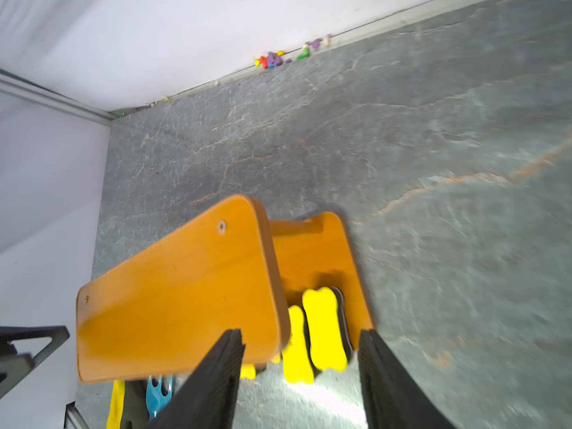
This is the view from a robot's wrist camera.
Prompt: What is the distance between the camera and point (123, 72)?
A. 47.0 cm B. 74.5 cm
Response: A

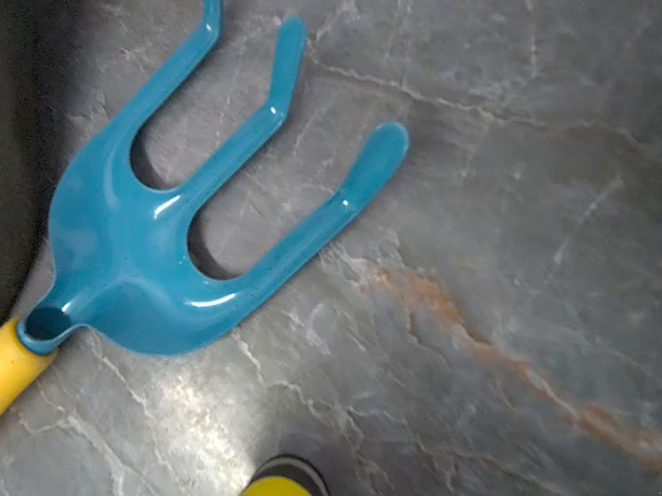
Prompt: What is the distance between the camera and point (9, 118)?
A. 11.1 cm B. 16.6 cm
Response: A

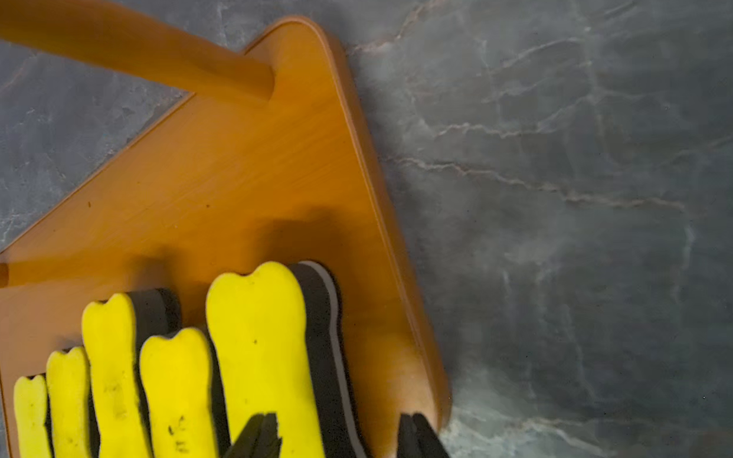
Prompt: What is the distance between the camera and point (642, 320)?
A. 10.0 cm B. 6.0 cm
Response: A

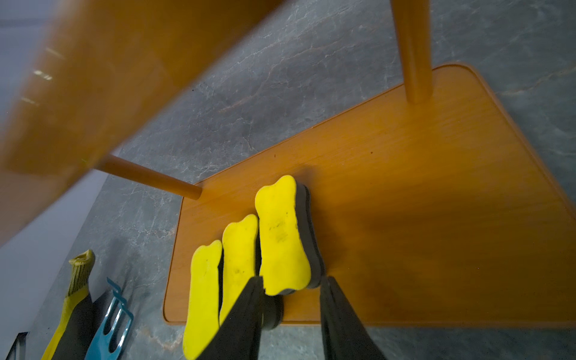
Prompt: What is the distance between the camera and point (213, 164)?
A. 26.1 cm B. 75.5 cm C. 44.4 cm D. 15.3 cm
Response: A

